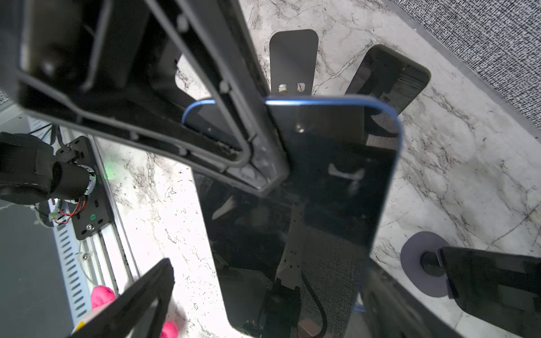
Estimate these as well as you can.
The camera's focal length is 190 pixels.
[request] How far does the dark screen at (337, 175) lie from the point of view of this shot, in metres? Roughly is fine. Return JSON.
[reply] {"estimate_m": 0.06}
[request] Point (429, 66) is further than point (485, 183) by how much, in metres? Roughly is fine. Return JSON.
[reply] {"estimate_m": 0.06}
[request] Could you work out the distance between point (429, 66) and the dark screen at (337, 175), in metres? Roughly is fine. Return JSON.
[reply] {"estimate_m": 0.48}
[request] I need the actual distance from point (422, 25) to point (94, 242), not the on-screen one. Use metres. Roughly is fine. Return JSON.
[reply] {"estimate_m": 0.81}
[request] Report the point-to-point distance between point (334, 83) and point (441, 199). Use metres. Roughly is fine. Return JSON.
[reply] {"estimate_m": 0.27}
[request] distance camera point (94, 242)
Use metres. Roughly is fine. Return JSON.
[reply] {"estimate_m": 0.36}
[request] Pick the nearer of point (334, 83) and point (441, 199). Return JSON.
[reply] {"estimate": "point (441, 199)"}
